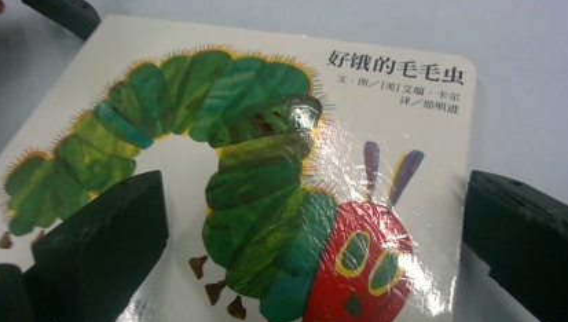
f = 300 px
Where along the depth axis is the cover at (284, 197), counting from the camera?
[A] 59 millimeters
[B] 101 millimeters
B
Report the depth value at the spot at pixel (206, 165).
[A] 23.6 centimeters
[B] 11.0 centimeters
B
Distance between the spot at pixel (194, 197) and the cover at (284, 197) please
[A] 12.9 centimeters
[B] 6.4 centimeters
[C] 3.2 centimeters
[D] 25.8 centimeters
C
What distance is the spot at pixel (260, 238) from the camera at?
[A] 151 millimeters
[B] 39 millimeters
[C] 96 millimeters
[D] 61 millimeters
C
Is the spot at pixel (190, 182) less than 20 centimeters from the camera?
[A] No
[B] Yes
B
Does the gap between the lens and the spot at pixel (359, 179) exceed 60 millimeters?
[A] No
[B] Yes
B
